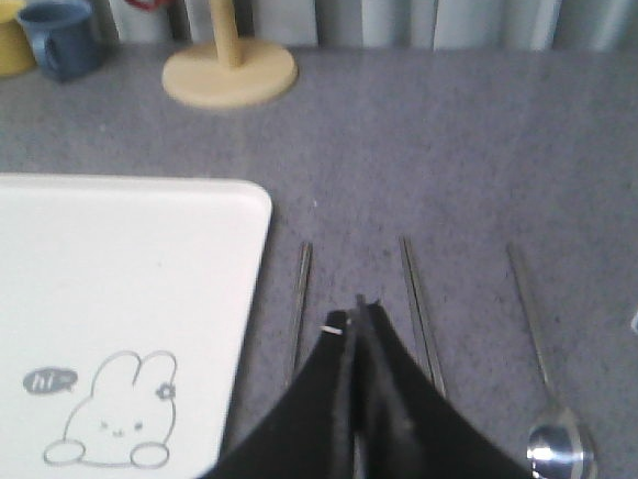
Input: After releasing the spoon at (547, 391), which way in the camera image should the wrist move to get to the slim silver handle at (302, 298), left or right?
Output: left
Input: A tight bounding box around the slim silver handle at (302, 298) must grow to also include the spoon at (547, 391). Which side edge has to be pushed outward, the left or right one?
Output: right
